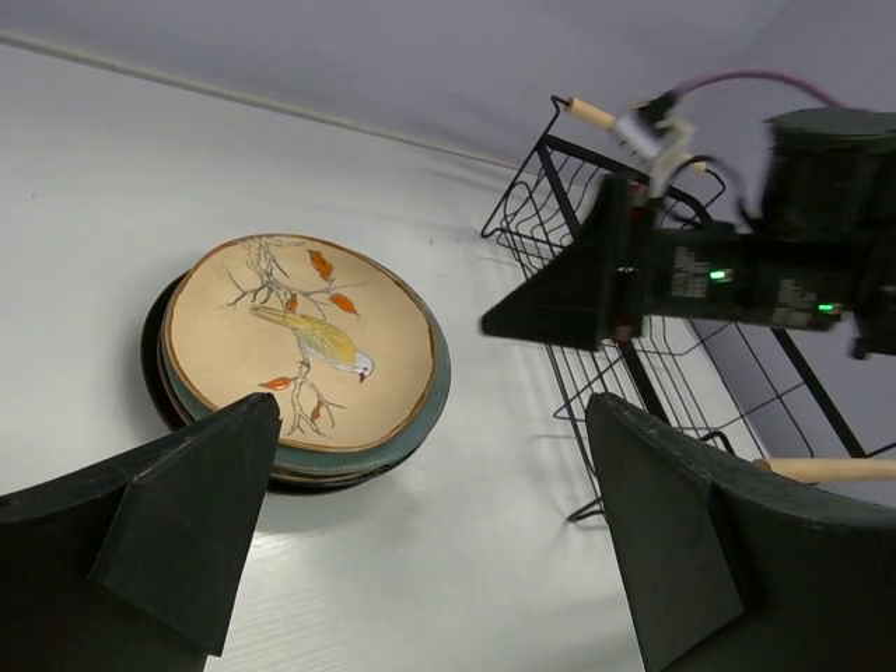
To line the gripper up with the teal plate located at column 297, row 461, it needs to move 9.5 centimetres to the left.
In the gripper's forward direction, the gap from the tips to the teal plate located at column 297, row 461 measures 8.5 centimetres.
